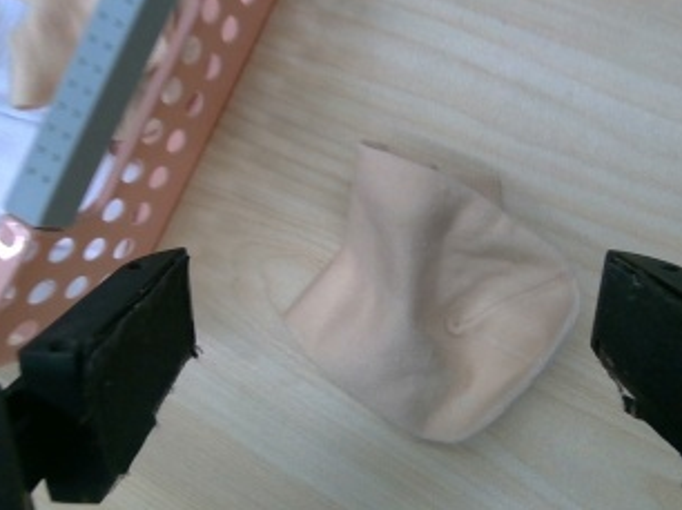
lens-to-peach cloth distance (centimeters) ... 18
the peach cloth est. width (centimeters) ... 8
